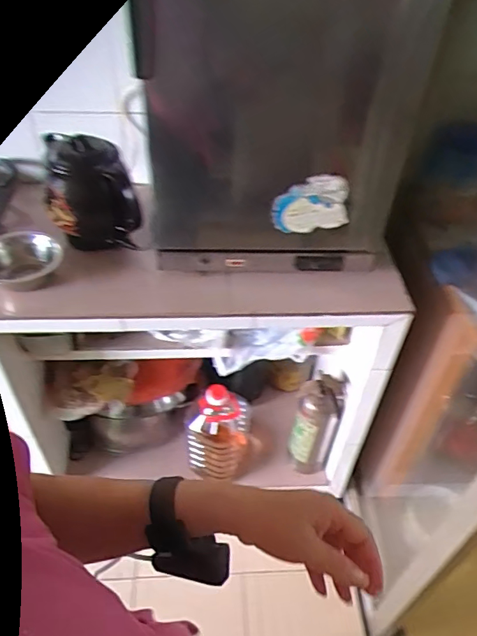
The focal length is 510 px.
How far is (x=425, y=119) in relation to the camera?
3.344 feet

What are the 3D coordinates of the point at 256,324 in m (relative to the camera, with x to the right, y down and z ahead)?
(0.033, 0.012, 0.937)

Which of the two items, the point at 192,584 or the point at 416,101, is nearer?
the point at 416,101

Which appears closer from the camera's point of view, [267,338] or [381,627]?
[267,338]

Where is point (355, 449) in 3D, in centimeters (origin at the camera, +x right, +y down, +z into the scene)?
(30.3, 34.1, 130.8)

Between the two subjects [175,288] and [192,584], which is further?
[192,584]

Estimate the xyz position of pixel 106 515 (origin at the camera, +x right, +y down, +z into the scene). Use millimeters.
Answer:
(-113, 170, 434)

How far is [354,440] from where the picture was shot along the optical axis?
1.282m

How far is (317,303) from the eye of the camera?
3.071ft

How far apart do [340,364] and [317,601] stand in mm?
633

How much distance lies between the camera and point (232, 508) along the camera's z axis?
423mm

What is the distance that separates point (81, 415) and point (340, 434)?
0.634 m

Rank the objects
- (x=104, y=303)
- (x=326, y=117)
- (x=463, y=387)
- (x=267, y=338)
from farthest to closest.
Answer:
1. (x=463, y=387)
2. (x=326, y=117)
3. (x=267, y=338)
4. (x=104, y=303)

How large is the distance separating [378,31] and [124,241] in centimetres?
61.0

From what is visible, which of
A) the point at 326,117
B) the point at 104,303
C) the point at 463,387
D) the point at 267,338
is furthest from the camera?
the point at 463,387

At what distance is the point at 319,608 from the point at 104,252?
1.054 meters

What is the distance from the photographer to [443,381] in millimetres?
1140

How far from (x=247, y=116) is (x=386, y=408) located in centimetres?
76.0

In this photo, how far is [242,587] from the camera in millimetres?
1321

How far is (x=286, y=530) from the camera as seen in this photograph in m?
0.416

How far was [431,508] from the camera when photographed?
146.1cm

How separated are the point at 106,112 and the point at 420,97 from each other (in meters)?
0.618

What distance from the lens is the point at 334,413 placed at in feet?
4.039
